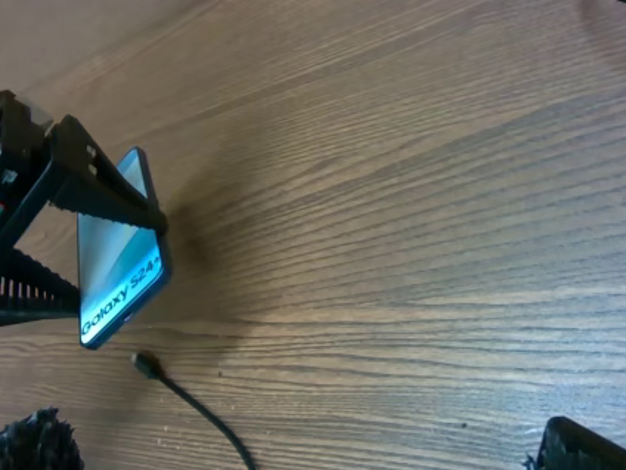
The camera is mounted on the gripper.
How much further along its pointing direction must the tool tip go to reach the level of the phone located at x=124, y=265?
187mm
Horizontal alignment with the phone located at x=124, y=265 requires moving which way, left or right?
Left
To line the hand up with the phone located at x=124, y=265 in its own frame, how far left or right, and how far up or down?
Left by 111mm, down by 48mm
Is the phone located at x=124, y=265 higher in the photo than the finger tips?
Yes
